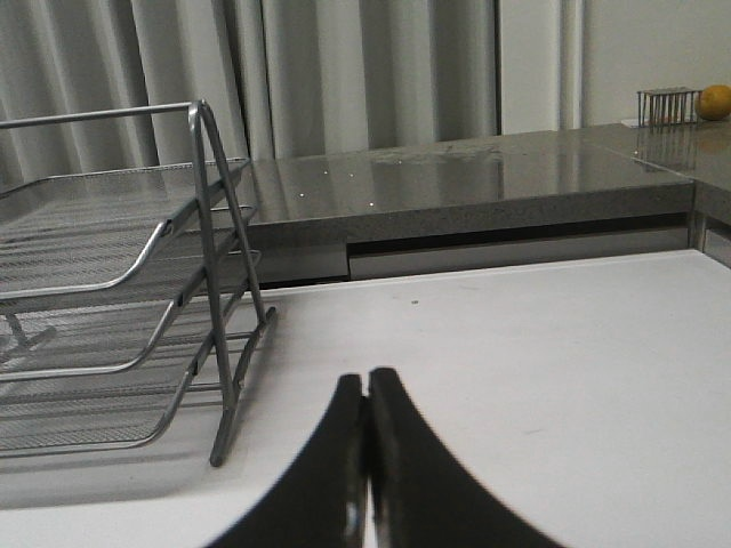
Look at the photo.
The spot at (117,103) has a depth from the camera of 148.3 cm.
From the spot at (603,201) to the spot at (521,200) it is 10.4 cm.
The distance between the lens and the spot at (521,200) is 73.0 cm.
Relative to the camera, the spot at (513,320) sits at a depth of 61.4 cm.
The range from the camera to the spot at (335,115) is 155.6 cm.
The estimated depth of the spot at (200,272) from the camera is 46.3 cm.
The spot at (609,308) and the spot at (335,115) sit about 109.8 cm from each other.
